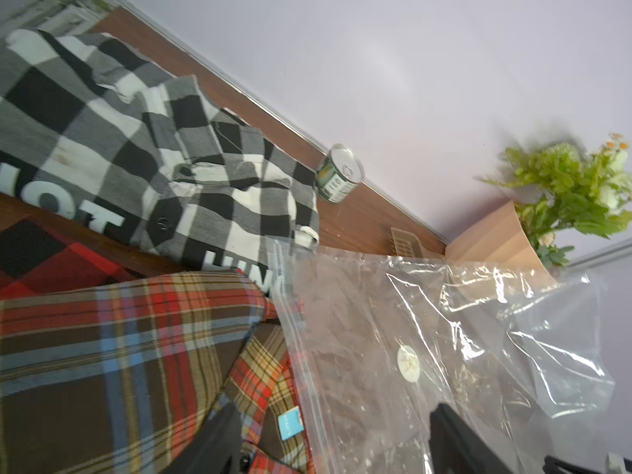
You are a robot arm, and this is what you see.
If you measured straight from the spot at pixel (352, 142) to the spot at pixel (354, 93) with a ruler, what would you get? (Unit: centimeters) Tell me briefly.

Looks like 8.8 centimetres.

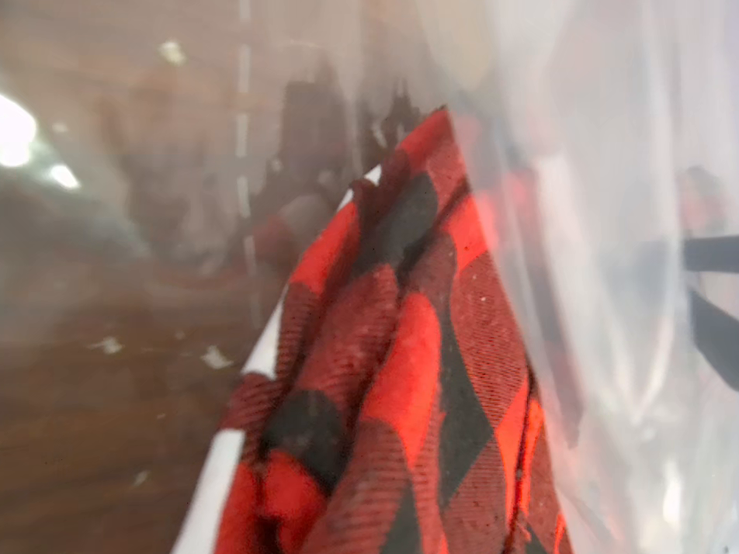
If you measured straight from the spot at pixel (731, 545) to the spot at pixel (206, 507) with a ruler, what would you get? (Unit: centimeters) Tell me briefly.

Looks like 73.0 centimetres.

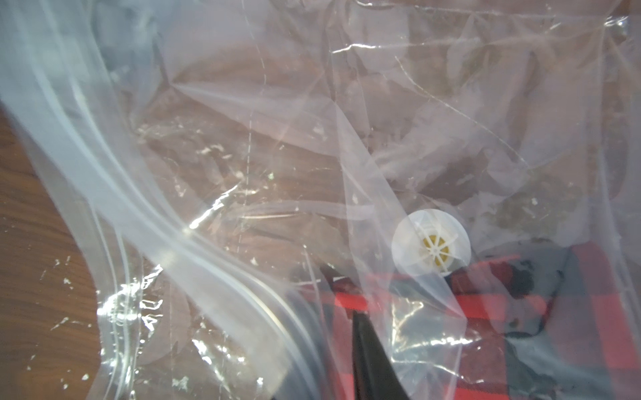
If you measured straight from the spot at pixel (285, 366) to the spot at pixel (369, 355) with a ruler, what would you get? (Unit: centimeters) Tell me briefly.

Looks like 2.6 centimetres.

